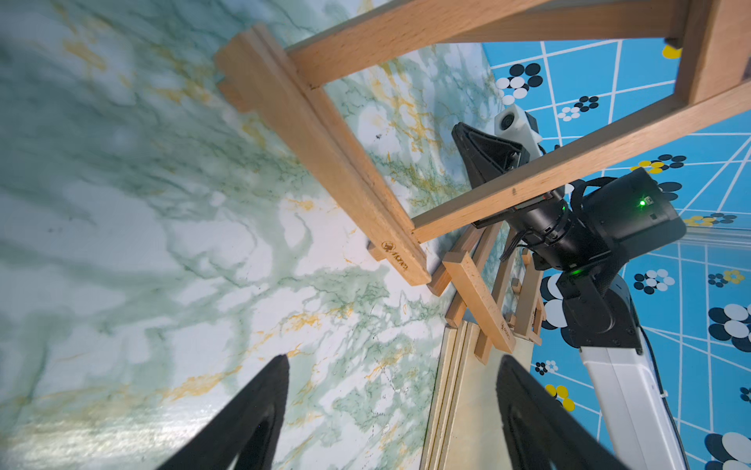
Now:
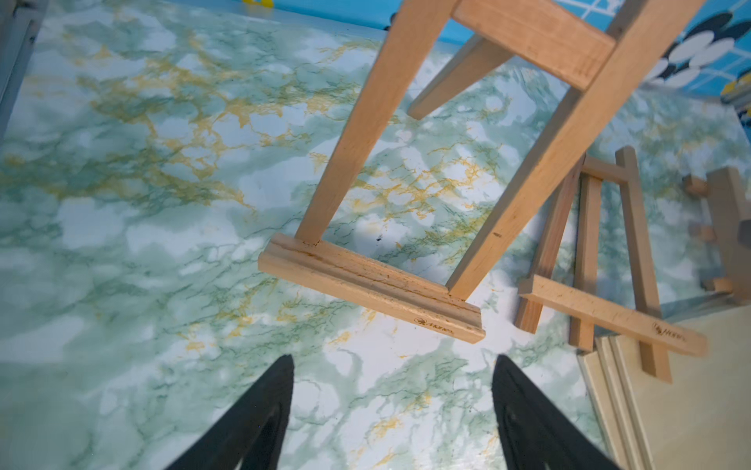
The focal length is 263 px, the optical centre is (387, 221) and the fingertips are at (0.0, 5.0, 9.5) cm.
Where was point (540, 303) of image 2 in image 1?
[451, 276]
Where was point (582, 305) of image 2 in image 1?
[480, 289]
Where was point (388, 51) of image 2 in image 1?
out of view
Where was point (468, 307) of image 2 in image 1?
[420, 251]
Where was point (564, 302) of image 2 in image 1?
[473, 281]
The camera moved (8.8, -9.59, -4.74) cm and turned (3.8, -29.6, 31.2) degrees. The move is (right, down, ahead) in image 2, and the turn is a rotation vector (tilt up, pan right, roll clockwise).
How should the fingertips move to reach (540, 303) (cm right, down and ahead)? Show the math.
In image 1: (451, 276)
Lens distortion: small
Corrected for the turn = (451, 276) rotated by (-3.8, 29.6, -31.2) degrees = (666, 214)
Disparity in x = 666 - 540 = 126 px
Pixels from centre = 666 - 387 = 279 px
Depth = (focal length * move right - pixels from centre * move ahead) / disparity = (263 * 8.8 - 279 * (-4.74)) / 126 = (2314.4 - (-1322.46)) / 126 = 3636.86 / 126 = 28.9 cm
Right of the camera ≈ 16.8 cm
Down from the camera ≈ 8.4 cm
From the fingertips = (right, down, depth) - fingertips = (16.8, 8.4, 28.9) - (0.0, 5.0, 9.5) = (16.8, 3.4, 19.4) cm
Would the fingertips close on that exact spot? no
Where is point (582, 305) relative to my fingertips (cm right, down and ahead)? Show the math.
In image 1: (480, 289)
Lens distortion: small
Corrected for the turn = (480, 289) rotated by (-3.8, 29.6, -31.2) degrees = (733, 208)
Disparity in x = 733 - 582 = 151 px
Pixels from centre = 733 - 387 = 346 px
Depth = (focal length * move right - pixels from centre * move ahead) / disparity = (263 * 8.8 - 346 * (-4.74)) / 151 = (2314.4 - (-1640.04)) / 151 = 3954.44 / 151 = 26.2 cm
Right of the camera ≈ 19.4 cm
Down from the camera ≈ 7.9 cm
From the fingertips = (right, down, depth) - fingertips = (19.4, 7.9, 26.2) - (0.0, 5.0, 9.5) = (19.4, 2.9, 16.7) cm
Would the fingertips close on that exact spot? no
